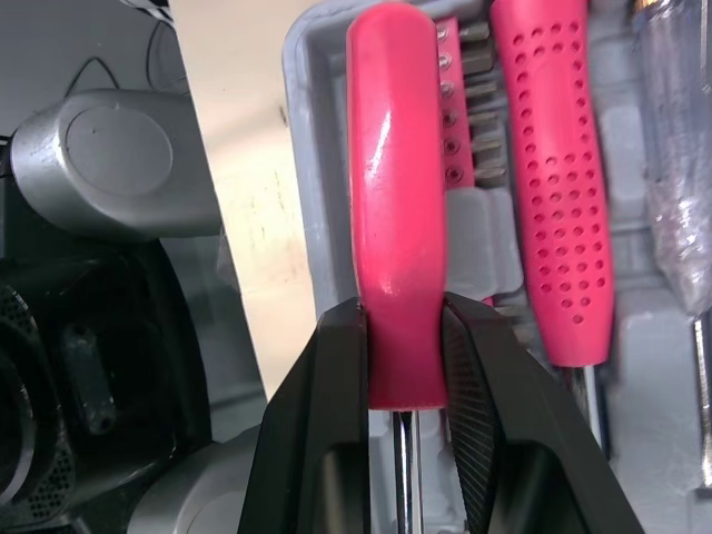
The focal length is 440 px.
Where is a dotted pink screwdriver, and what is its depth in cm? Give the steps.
Pixel: (551, 189)
Edges: (516, 186), (603, 177)
Span in the image = √((603 - 516)² + (186 - 177)²) = 87 px
Actual span ≈ 2.2 cm
Depth = focal length × actual span / span in the image = 440 × 2.2 / 87 = 11.1 cm
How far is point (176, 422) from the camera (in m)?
0.27
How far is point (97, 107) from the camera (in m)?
0.24
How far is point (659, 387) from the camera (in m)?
0.11
